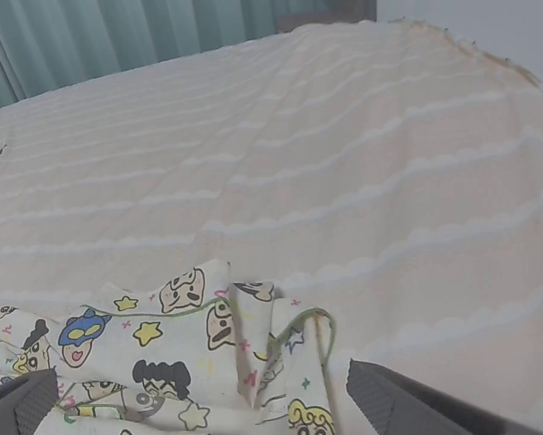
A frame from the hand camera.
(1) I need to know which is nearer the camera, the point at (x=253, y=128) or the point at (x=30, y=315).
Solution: point at (x=30, y=315)
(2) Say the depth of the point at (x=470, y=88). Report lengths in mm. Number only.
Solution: 366
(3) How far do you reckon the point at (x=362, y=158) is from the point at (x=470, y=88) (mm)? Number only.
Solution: 187
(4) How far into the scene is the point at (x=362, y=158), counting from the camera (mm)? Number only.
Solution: 351
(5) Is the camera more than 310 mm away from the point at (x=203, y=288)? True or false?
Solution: false
